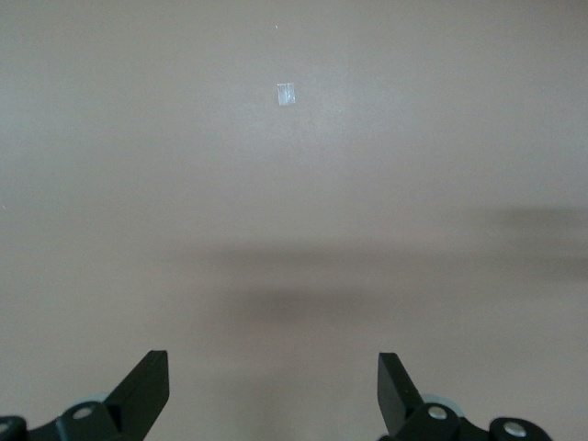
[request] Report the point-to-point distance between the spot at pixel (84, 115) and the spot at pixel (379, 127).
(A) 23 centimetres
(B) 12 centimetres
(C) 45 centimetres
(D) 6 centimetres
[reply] (C)
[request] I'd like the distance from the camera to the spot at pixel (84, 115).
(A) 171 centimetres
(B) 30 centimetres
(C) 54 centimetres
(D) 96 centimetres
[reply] (C)
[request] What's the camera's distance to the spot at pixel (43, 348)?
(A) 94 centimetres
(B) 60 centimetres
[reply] (B)
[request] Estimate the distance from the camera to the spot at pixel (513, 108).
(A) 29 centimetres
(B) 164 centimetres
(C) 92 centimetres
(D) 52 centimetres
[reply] (D)
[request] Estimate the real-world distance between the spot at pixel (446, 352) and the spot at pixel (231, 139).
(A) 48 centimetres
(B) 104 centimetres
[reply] (A)
